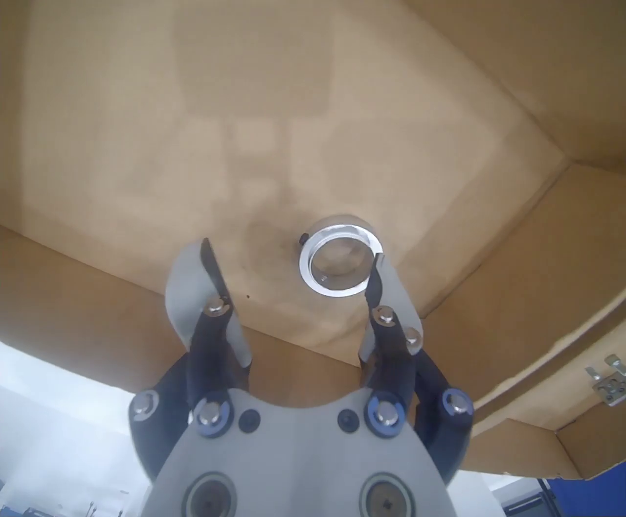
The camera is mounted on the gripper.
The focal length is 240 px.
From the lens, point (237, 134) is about 11.4 cm away.
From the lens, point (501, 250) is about 13.9 cm away.
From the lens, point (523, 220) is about 13.3 cm away.
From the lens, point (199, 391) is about 6.6 cm away.
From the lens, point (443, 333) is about 14.9 cm away.
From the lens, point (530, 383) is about 11.2 cm away.
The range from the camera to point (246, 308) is 16.7 cm.
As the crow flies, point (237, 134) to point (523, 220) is 17.0 cm.
